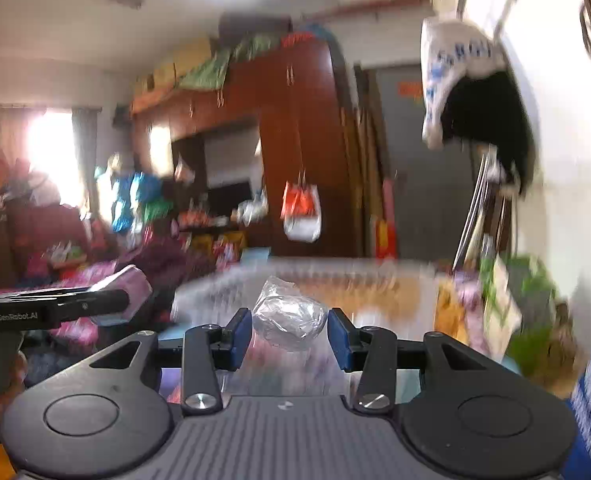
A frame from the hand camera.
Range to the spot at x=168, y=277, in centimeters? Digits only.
130.3

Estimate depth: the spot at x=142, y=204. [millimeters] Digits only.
2871

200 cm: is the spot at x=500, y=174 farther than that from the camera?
No

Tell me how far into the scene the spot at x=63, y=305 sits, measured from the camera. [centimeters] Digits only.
14.1

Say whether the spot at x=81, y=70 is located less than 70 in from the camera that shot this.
No

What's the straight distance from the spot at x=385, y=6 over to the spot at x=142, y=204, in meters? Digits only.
3.303

